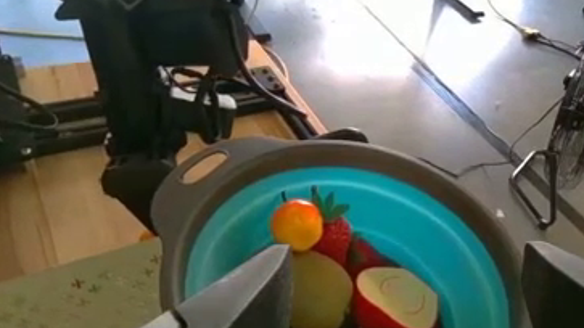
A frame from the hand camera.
| farther one between the point at x=411, y=26 and the point at x=89, y=82 | the point at x=411, y=26 |
| nearer to lens (the point at x=417, y=246 / the point at x=398, y=36) | the point at x=417, y=246 |
| the point at x=333, y=225 vs the point at x=341, y=74 closest | the point at x=333, y=225 |
| Distance (the point at x=60, y=185, the point at x=89, y=82) | 19.2 cm |
| the point at x=60, y=185 depth (from camera) | 61.2 cm |
| 3D distance between the point at x=333, y=225 and the point at x=341, y=74 | 215.3 cm |
